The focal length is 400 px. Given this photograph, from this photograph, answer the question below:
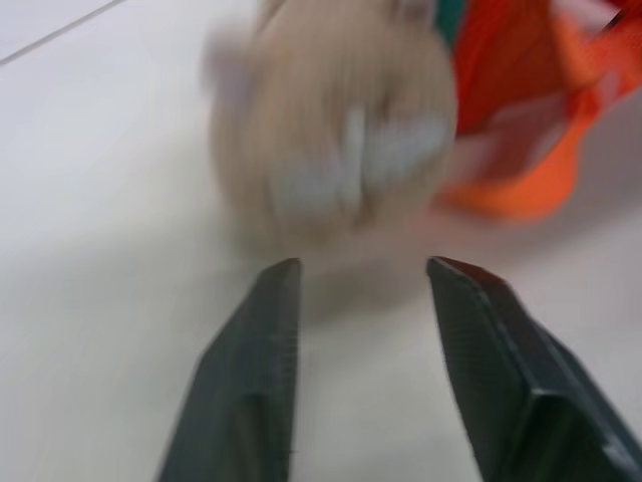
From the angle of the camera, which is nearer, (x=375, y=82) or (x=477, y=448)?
(x=477, y=448)

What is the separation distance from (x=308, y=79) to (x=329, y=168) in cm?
2.2

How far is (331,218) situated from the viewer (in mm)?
108

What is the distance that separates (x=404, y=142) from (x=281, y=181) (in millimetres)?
34

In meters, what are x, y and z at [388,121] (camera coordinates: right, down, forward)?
(0.017, -0.031, 0.101)

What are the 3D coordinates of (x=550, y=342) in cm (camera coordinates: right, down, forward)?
(3.8, 1.6, 6.4)

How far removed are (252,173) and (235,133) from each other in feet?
0.041

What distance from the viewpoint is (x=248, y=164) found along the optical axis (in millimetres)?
106

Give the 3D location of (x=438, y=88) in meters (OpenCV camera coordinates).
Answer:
(0.031, -0.041, 0.105)

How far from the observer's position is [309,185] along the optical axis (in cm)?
10.3

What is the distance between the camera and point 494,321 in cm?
6.8

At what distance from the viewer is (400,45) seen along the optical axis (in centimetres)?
10.0

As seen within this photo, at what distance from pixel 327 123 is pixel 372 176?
0.018 meters

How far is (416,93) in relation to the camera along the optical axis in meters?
0.103

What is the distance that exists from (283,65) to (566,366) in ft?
0.289

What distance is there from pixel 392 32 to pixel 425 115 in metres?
0.022

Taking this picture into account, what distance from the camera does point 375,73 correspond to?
0.099 meters

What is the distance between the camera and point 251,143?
104 millimetres

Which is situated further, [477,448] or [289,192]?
[289,192]

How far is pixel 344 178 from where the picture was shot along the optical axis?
0.103m
